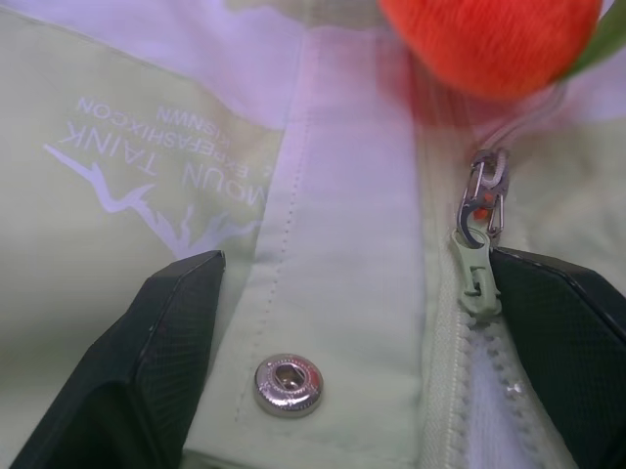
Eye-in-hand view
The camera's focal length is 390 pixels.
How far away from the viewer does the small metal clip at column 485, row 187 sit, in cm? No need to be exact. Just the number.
11
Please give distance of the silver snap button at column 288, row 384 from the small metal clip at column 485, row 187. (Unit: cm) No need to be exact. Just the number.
8
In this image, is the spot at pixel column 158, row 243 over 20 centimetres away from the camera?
No.
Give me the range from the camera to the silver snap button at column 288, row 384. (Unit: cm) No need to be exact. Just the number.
8
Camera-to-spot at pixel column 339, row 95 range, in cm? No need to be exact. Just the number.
14
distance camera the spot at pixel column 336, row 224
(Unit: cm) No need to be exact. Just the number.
11
